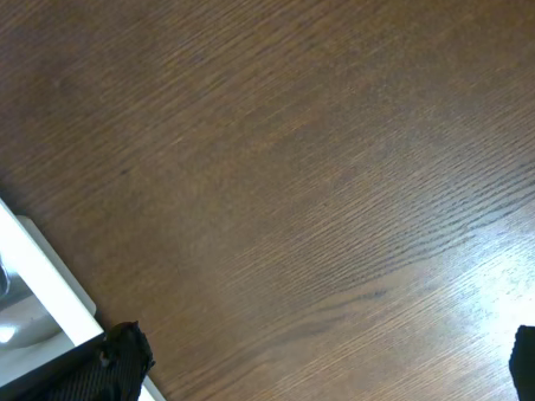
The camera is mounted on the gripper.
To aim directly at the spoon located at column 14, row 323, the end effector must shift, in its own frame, down.
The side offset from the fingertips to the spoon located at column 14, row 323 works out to 20 centimeters to the left.
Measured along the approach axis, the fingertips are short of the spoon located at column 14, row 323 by 12 centimeters.
